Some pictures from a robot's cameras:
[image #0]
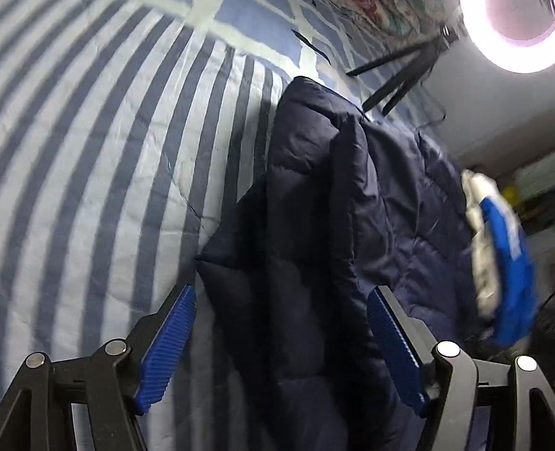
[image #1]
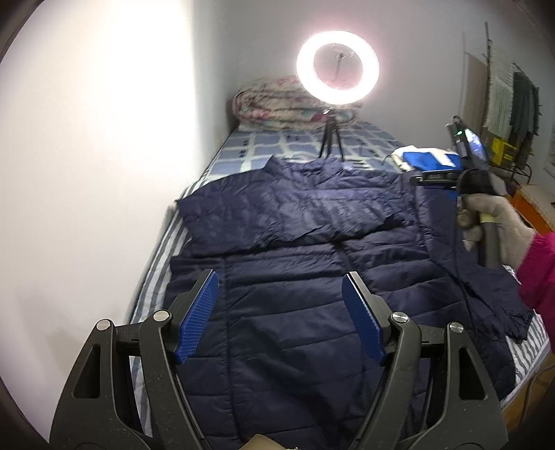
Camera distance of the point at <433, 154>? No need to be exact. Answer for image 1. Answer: 54 cm.
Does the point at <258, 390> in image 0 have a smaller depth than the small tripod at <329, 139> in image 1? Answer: Yes.
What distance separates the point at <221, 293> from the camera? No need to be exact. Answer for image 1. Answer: 29 cm.
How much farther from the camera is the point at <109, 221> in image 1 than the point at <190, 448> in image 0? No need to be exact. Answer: 15 cm.
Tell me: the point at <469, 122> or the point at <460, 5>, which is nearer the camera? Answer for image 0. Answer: The point at <460, 5>.
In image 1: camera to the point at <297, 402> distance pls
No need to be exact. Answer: 16 cm.
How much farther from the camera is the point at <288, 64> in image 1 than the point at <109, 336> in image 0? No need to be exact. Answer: 108 cm.
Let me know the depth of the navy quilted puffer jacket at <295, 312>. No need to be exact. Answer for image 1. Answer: 26 cm.
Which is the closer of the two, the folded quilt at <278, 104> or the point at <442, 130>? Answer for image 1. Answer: The folded quilt at <278, 104>.
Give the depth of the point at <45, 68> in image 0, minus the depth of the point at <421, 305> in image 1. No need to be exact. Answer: -11 cm.
